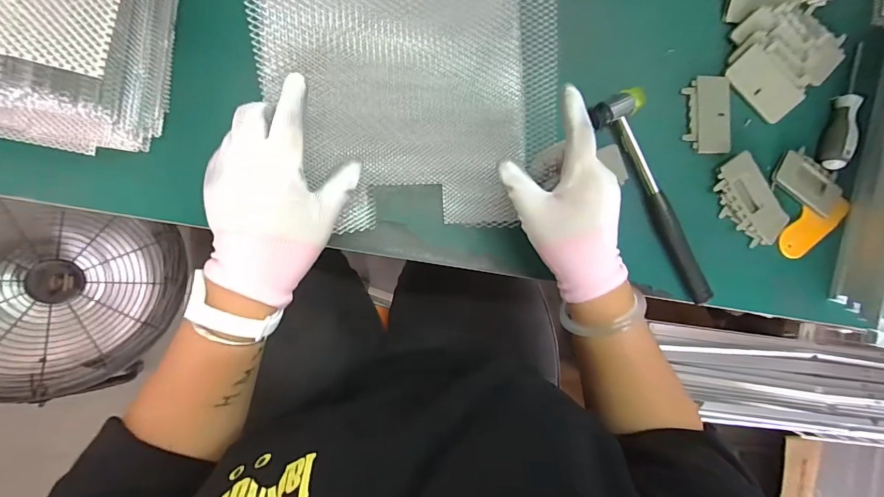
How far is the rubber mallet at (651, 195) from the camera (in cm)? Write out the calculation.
Edge pixels: (611, 96), (711, 297)
Physical span: about 24.4 cm
Apparent span = sqrt((711 - 611)^2 + (297 - 96)^2) = 225 px
Focal length: about 410 px
Distance = focal length * physical span / apparent span = 410 * 24.4 / 225 = 44.5 cm
